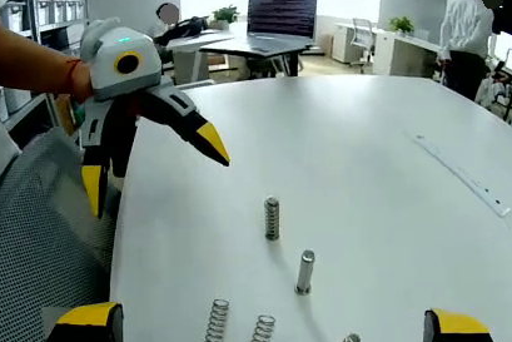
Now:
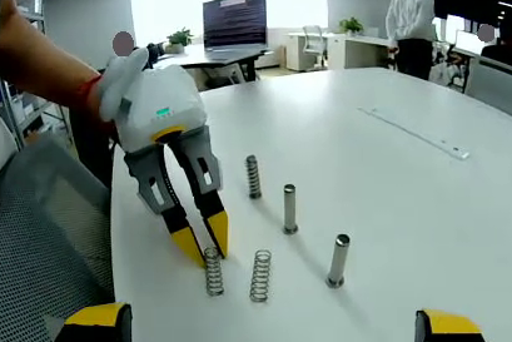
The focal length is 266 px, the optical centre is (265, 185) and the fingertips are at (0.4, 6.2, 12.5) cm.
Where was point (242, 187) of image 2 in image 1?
[259, 224]
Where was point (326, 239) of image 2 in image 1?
[336, 312]
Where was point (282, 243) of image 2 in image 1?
[290, 305]
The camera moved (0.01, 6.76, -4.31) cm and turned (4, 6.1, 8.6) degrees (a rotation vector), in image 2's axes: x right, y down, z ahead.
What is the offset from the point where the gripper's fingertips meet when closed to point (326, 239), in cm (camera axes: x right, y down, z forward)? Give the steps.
Match in image 1: (336, 312)
Lens distortion: too large to triangulate
Depth ≈ 27.8 cm
Right of the camera ≈ 6.5 cm
Down from the camera ≈ 5.9 cm
From the fingertips = (right, down, depth) - fingertips = (6.5, 5.9, 27.8) - (0.4, 6.2, 12.5) = (6.1, -0.3, 15.3) cm
Would closing now pinch that exact spot? no
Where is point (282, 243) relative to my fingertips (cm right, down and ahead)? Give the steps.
Match in image 1: (290, 305)
Lens distortion: too large to triangulate
Depth ≈ 27.8 cm
Right of the camera ≈ 1.7 cm
Down from the camera ≈ 6.2 cm
From the fingertips = (right, down, depth) - fingertips = (1.7, 6.2, 27.8) - (0.4, 6.2, 12.5) = (1.3, 0.0, 15.3) cm
Would closing now pinch that exact spot? no
